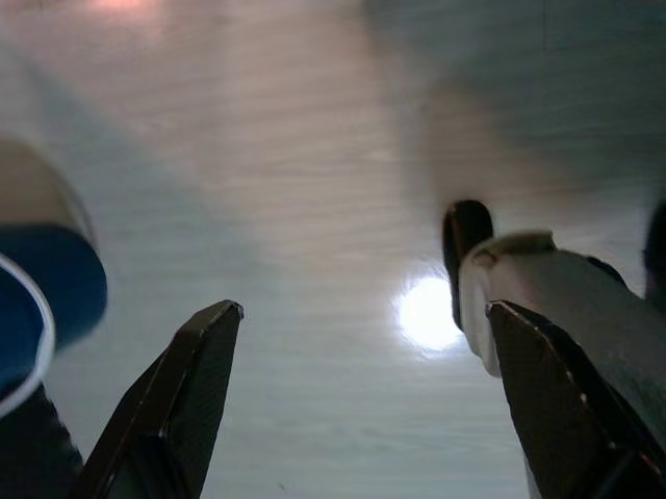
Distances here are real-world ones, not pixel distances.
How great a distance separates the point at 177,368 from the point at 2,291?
607mm

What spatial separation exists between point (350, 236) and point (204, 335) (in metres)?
0.537

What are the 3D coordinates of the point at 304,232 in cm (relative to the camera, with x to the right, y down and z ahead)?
(-4.8, -2.4, 62.8)

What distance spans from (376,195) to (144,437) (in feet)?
1.795

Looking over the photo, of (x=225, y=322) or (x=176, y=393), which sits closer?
(x=176, y=393)

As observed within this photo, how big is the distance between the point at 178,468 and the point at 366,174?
0.540 metres

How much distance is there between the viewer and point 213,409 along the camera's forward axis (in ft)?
0.287

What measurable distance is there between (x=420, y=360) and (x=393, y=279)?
140 millimetres

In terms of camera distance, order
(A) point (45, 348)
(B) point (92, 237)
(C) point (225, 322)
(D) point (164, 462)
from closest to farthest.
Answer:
(D) point (164, 462)
(C) point (225, 322)
(A) point (45, 348)
(B) point (92, 237)

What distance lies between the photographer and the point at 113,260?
708mm

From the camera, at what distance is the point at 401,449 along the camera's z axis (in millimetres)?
716

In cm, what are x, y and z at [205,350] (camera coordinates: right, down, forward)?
(-2.6, 2.0, 8.3)

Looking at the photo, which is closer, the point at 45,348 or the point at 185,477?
the point at 185,477

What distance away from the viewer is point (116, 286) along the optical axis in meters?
0.718

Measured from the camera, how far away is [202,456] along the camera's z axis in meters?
0.081

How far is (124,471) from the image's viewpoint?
0.063m

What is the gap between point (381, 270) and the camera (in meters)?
0.629

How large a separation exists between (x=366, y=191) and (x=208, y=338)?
0.523 metres

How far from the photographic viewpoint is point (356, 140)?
0.577 metres

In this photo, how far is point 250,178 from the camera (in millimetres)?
617

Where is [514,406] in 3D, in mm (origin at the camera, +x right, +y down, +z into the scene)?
(41, 37, 98)

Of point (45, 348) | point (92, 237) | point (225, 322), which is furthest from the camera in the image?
point (92, 237)

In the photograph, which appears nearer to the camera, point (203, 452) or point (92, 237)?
point (203, 452)
